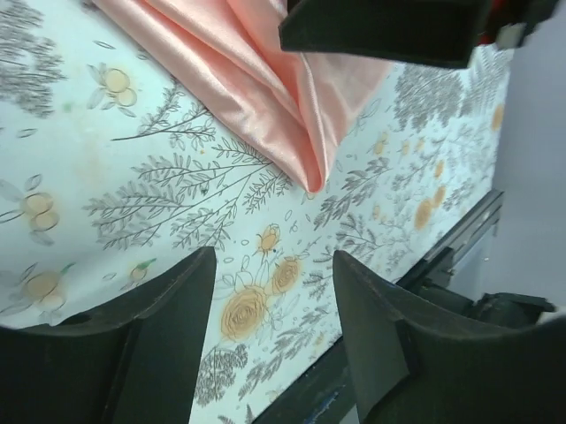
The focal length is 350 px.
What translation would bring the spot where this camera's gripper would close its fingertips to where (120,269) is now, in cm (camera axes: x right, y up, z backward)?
(-7.6, -0.9, -2.3)

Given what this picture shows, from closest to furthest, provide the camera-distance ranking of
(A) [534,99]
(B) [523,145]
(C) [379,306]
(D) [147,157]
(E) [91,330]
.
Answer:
(E) [91,330] → (C) [379,306] → (D) [147,157] → (A) [534,99] → (B) [523,145]

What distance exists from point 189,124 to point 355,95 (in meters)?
0.121

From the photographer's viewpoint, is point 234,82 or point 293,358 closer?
point 234,82

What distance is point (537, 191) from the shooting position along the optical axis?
0.556m

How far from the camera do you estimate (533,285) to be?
622 mm

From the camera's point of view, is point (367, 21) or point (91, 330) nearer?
point (91, 330)

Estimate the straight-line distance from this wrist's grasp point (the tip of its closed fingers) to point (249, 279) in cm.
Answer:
9.2

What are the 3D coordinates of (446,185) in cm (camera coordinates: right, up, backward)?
(21.1, 3.7, -42.8)

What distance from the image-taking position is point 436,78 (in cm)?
33.9

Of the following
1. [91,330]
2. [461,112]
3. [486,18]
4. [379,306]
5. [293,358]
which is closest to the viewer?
[91,330]

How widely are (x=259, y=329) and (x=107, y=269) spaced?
12.8 cm

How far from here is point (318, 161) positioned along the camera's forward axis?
0.733 ft

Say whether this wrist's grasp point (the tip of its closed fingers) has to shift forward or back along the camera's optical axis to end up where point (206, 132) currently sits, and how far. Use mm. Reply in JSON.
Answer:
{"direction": "forward", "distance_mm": 35}

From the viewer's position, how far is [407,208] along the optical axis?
371 mm

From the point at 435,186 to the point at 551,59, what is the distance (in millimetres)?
264

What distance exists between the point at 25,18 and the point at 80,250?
0.305 feet

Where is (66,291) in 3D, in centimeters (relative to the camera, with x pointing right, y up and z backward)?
(-9.6, -3.5, -15.8)

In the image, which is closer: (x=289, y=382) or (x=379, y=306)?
(x=379, y=306)

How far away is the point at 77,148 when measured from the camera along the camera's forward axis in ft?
0.476

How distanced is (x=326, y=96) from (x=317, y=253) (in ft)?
0.405

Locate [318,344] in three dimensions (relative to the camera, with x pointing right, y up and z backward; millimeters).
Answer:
(40, -119, -320)

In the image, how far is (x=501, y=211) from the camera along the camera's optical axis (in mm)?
614

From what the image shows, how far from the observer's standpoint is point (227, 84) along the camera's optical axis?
0.180m

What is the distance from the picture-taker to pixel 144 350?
7.3 centimetres

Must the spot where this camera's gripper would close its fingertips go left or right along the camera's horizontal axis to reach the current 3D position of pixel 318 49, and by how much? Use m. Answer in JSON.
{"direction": "right", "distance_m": 0.021}
